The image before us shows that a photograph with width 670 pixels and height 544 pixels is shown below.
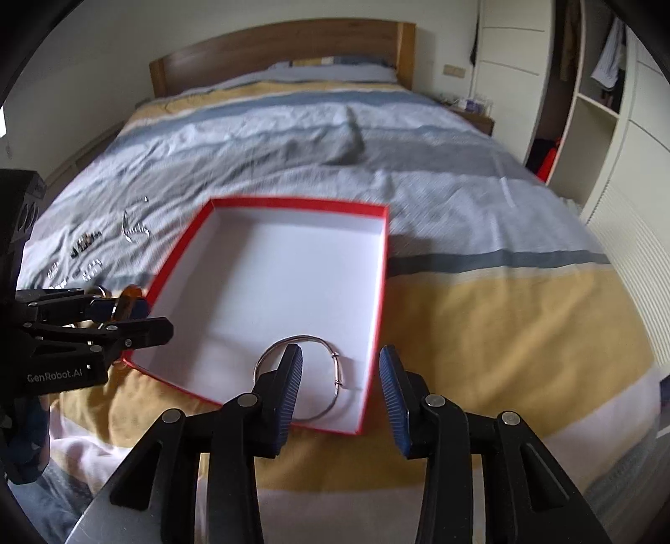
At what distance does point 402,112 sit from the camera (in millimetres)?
633

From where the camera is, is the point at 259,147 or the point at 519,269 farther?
the point at 259,147

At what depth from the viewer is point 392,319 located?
0.208 metres

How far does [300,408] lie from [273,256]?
0.501 ft

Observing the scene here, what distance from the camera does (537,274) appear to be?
0.228m

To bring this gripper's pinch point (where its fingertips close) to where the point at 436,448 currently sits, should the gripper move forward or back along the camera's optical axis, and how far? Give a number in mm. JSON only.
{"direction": "back", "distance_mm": 76}

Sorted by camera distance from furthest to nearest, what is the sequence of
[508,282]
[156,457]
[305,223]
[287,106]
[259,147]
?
[287,106], [259,147], [305,223], [508,282], [156,457]

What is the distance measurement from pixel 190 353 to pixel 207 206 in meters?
0.165

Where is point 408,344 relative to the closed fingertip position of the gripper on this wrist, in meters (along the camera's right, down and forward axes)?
(0.052, 0.010, 0.065)

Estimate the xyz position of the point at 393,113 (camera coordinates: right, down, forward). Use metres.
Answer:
(0.153, -0.501, 0.621)

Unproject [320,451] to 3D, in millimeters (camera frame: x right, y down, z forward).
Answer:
(-13, 111, 148)

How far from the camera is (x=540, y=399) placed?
151 mm

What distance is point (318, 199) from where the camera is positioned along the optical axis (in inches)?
10.09

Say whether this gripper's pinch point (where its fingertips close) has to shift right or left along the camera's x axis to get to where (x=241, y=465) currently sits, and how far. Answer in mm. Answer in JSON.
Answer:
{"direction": "left", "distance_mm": 26}

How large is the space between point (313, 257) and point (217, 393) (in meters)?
0.156

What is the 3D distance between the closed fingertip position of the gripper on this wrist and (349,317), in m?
0.088

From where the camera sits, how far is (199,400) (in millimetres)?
167

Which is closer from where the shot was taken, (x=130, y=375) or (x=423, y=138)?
(x=130, y=375)

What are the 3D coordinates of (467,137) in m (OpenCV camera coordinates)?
(0.300, -0.350, 0.486)

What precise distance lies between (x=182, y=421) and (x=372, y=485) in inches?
5.11

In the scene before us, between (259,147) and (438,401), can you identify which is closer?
(438,401)

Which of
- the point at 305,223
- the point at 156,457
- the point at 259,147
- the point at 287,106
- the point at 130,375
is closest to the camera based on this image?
the point at 156,457

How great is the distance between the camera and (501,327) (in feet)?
0.644

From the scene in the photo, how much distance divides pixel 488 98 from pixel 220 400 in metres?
1.982

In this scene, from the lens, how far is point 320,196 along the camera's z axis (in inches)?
12.29

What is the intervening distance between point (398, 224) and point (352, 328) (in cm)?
13.6

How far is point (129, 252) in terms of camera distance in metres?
0.270
